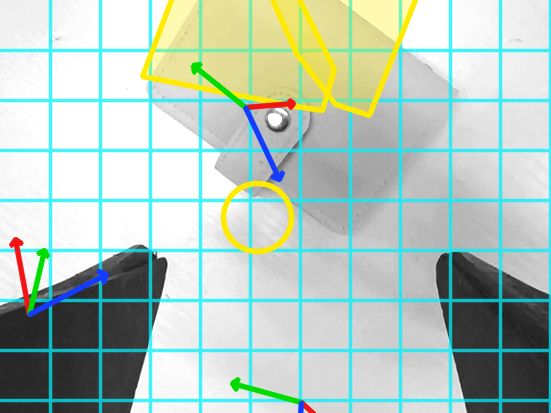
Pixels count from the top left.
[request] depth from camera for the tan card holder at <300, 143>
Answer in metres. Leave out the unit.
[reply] 0.212
